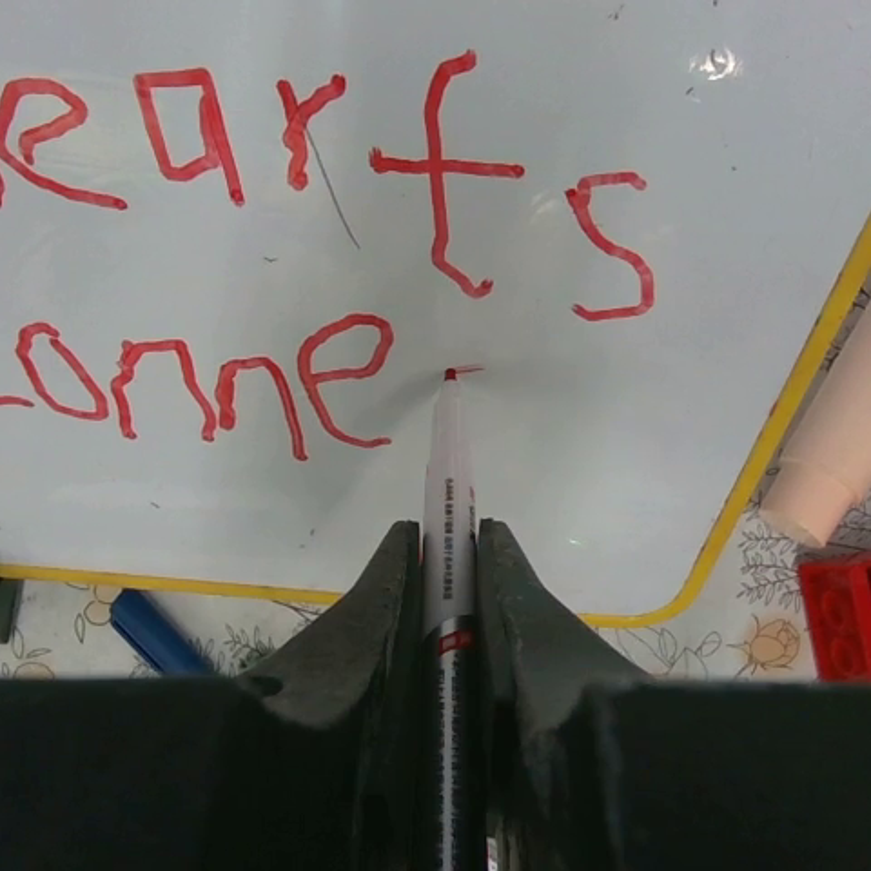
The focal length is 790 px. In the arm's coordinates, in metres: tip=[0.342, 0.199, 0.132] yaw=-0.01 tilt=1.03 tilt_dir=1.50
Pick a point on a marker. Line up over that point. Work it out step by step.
Marker: pixel (454, 790)
Spot straight below the gripper: (450, 540)
Offset right in the picture ≈ -0.005 m
Offset up in the picture ≈ -0.029 m
Picture right, in the arm's axes = (cos(yaw), sin(yaw)) = (cos(-0.01), sin(-0.01)) = (1.000, -0.010)
Picture up, in the arm's axes = (-sin(yaw), cos(yaw)) = (0.010, 1.000)
Move = offset right × picture right + offset up × picture up = -0.005 × (1.000, -0.010) + (-0.029) × (0.010, 1.000) = (-0.005, -0.029) m
Goal = tip + move = (0.342, 0.199) + (-0.005, -0.029) = (0.337, 0.170) m
Distance to move = √((-0.005)² + (-0.029)²) = 0.029 m
Lined up to begin with (within 0.02 m)? 0.029 ≥ 0.02, so no
